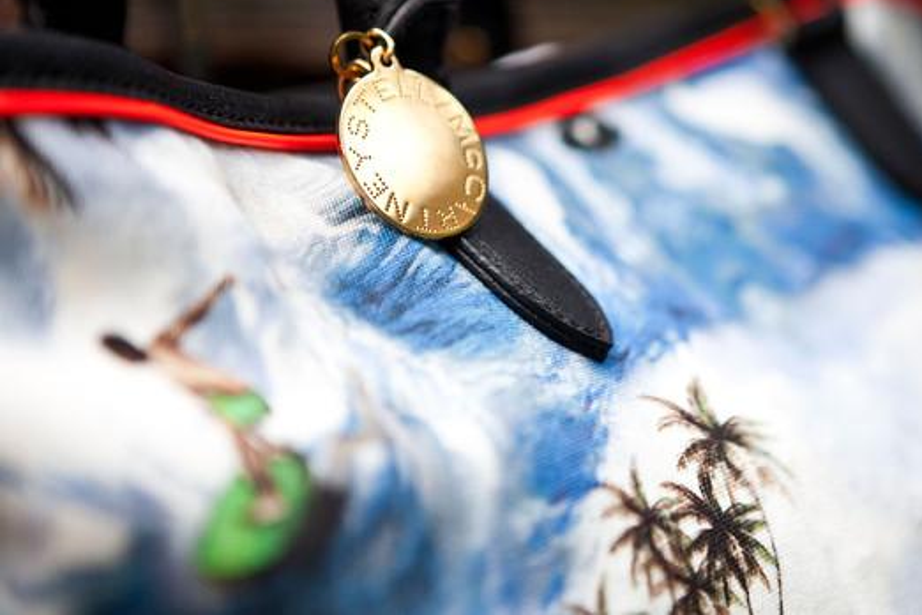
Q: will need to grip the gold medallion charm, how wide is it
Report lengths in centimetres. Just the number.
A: 2.8
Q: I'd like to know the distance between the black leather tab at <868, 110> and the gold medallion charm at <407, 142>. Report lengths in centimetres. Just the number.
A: 19.2
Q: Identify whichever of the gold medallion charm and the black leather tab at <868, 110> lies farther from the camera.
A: black leather tab
